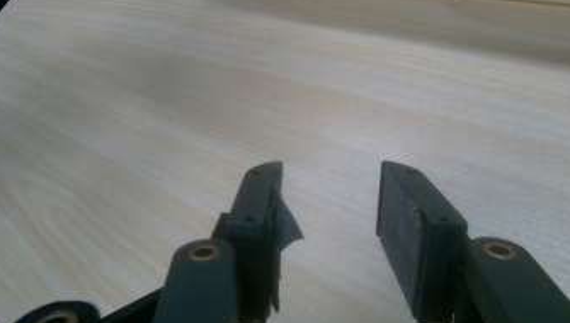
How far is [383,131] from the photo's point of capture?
0.16m

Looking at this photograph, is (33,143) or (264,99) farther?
(33,143)

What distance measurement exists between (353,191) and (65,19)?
31.7 cm

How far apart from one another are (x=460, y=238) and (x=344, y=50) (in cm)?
13.8

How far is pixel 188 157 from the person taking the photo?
8.01 inches

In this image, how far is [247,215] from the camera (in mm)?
78

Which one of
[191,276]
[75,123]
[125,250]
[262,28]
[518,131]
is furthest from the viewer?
[75,123]

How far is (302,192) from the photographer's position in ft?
0.54

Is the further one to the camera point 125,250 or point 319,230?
point 125,250

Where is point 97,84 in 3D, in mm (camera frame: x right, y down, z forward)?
(-134, -55, 269)

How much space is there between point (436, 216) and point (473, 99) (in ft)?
0.32

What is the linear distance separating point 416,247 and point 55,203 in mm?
233

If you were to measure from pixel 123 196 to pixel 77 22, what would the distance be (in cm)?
19.6

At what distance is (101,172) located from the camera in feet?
0.75

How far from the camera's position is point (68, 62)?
0.30 meters

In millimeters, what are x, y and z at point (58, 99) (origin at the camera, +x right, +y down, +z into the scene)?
(-170, -47, 283)

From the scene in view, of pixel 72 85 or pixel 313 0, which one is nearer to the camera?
pixel 313 0

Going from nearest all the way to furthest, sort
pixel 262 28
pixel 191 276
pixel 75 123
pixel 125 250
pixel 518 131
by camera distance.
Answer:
pixel 191 276 → pixel 518 131 → pixel 125 250 → pixel 262 28 → pixel 75 123

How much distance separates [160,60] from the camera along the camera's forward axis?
0.25m

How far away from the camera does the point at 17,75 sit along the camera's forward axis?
1.070 ft

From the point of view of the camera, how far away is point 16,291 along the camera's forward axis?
21.6cm

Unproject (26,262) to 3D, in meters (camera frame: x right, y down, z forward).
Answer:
(-0.153, 0.060, 0.222)

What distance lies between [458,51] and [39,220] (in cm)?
25.5
